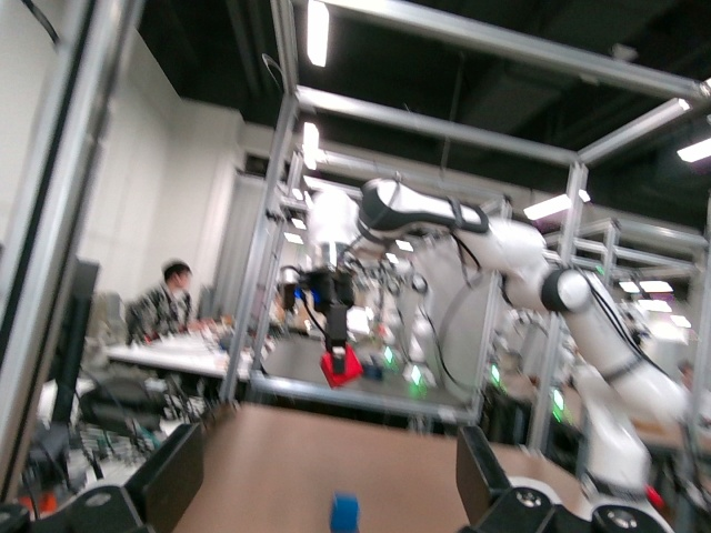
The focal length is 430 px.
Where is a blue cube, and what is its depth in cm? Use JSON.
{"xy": [346, 513], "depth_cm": 82.7}
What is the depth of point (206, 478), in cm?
92.7
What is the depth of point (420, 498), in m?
1.031
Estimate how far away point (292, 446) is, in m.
1.226
